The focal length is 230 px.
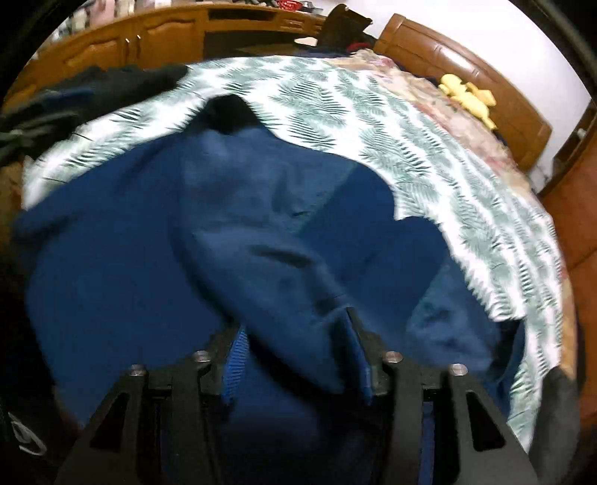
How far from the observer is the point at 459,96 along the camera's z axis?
943 millimetres

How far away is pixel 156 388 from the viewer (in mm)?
61

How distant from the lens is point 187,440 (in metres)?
0.041

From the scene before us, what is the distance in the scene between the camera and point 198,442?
0.041 m

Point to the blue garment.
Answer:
(149, 261)

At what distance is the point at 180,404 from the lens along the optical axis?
5.3 centimetres
